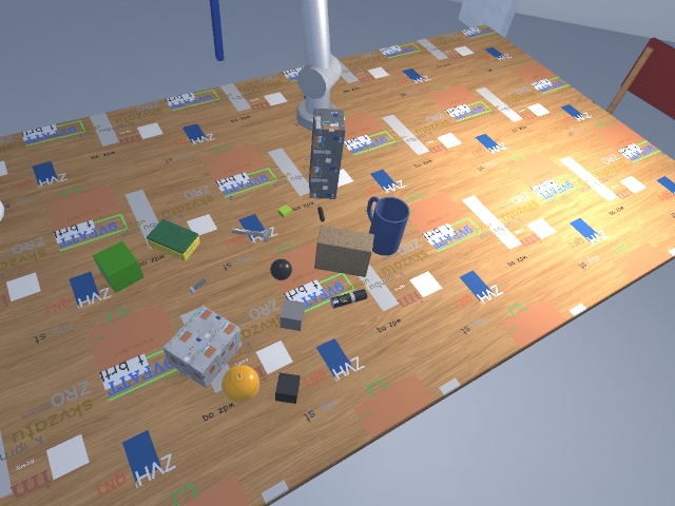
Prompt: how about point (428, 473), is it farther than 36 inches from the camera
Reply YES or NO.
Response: YES

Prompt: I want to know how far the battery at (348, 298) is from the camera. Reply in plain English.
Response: Roughly 36.2 inches from the viewpoint.

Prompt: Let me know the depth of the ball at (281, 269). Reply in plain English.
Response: 36.3 inches from the camera.

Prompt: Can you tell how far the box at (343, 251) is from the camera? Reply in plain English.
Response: About 36.3 inches from the camera.

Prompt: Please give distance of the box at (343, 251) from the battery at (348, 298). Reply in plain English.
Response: roughly 3.6 inches

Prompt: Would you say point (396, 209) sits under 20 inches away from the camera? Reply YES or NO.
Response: NO

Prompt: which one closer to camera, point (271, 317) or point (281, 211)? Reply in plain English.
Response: Going with point (271, 317).

